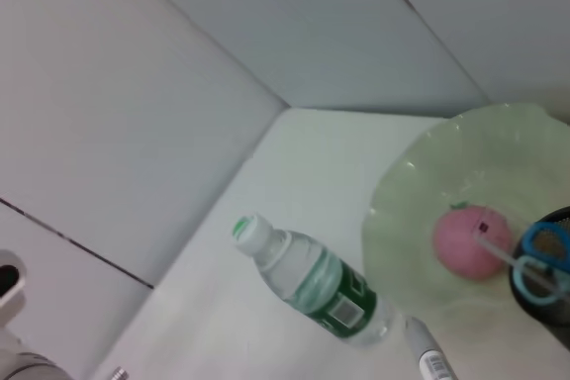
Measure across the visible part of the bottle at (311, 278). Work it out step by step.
Physical size ≈ 5.6 cm
Endpoints: (292, 306), (330, 252)
Size in pixels = √((330 − 292)² + (306 − 252)²) = 66 px
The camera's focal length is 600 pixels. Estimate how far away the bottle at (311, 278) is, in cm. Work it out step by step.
Distance from the camera = focal length × physical size / size in pixels = 600 × 5.6 / 66 = 50.9 cm
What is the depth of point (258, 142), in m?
0.976
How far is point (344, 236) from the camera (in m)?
0.683
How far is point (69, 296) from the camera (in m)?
0.850
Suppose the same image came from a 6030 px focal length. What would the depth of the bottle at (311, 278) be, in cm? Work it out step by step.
Distance from the camera = focal length × physical size / size in pixels = 6030 × 5.6 / 66 = 511.6 cm
